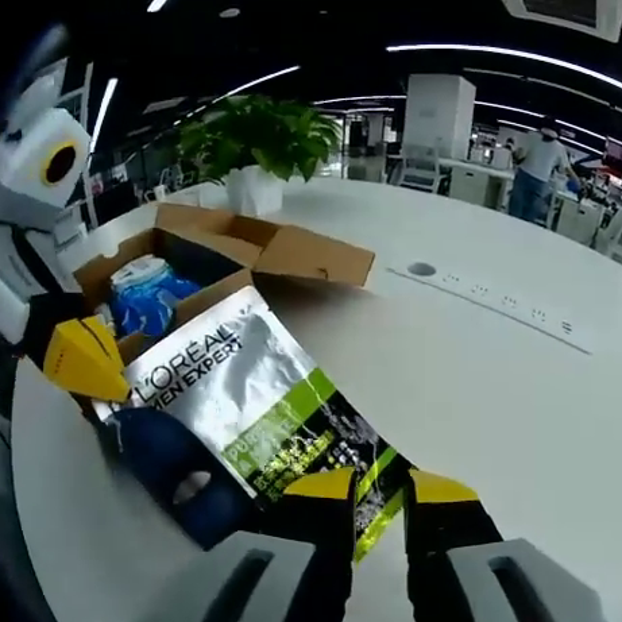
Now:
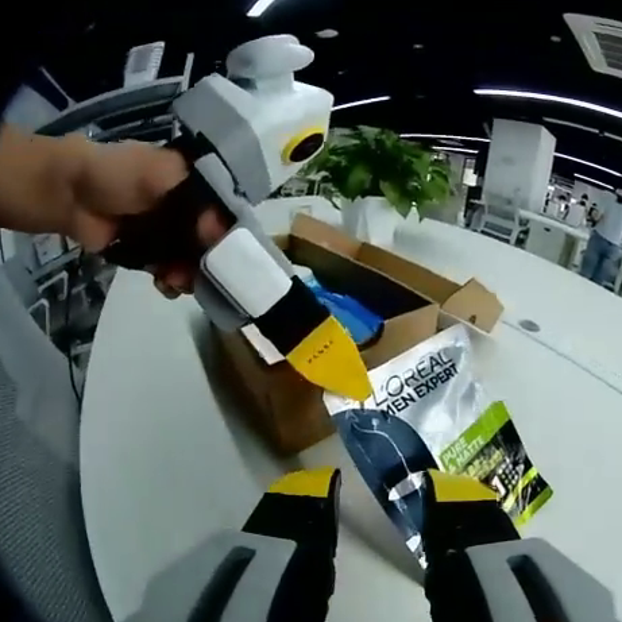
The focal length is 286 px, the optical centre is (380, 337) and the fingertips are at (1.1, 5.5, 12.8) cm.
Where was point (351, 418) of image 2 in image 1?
[114, 422]
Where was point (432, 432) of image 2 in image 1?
[208, 424]
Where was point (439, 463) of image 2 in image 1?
[223, 460]
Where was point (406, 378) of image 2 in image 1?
[175, 366]
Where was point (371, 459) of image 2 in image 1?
[136, 464]
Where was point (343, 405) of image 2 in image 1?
[109, 408]
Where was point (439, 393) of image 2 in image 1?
[213, 376]
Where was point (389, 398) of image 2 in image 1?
[157, 392]
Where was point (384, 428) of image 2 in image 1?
[147, 428]
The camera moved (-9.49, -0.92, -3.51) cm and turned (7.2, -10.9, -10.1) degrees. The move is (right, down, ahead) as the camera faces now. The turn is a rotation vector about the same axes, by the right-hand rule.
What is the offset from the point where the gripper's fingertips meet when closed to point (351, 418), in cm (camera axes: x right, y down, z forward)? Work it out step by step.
In image 1: (114, 422)
Lens distortion: too large to triangulate
Depth by eye ~ 14.1 cm
Right of the camera ~ -1.5 cm
Down from the camera ~ 4.2 cm
From the fingertips = (right, down, depth) - fingertips = (-1.5, 4.2, 14.1) - (1.1, 5.5, 12.8) = (-2.6, -1.3, 1.3) cm
Is that point where the fingertips would close? maybe
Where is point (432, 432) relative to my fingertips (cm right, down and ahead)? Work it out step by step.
In image 1: (208, 424)
Lens distortion: too large to triangulate
Depth by eye ~ 15.5 cm
Right of the camera ~ 3.0 cm
Down from the camera ~ 5.4 cm
From the fingertips = (right, down, depth) - fingertips = (3.0, 5.4, 15.5) - (1.1, 5.5, 12.8) = (1.9, -0.1, 2.7) cm
Is that point where the fingertips would close? no
